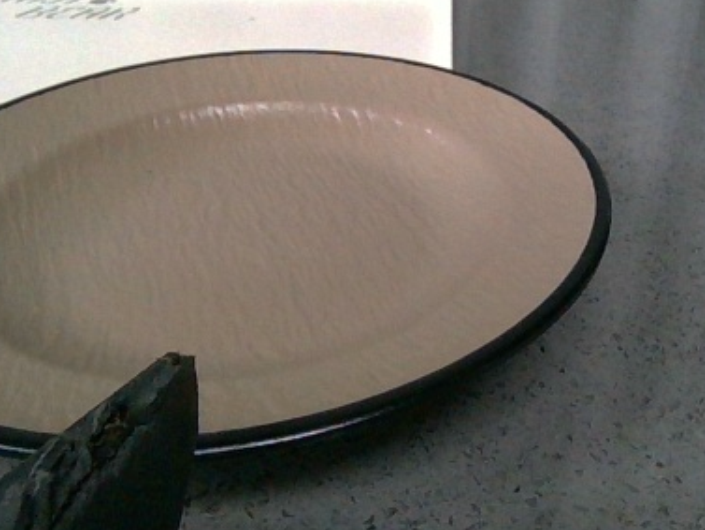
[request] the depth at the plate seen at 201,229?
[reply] 26.8 centimeters
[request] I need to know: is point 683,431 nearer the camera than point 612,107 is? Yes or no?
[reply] Yes
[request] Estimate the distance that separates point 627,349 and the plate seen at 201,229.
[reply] 15.0 centimeters
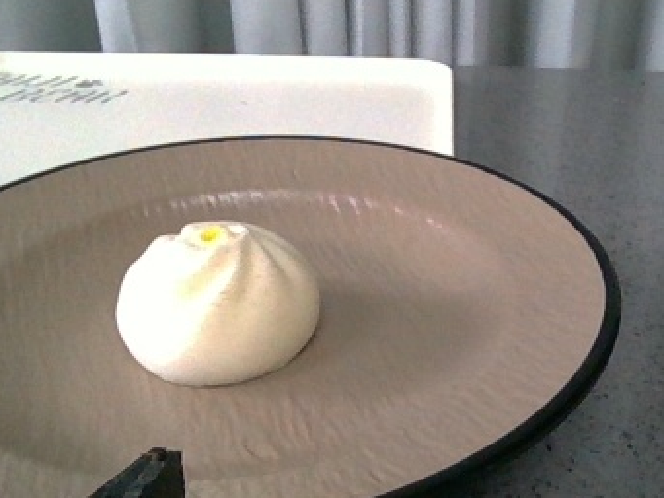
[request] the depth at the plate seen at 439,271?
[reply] 26.9 centimeters
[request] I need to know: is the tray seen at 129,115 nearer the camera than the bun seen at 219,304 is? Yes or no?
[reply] No
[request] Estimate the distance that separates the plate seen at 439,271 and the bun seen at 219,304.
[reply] 8.7 centimeters
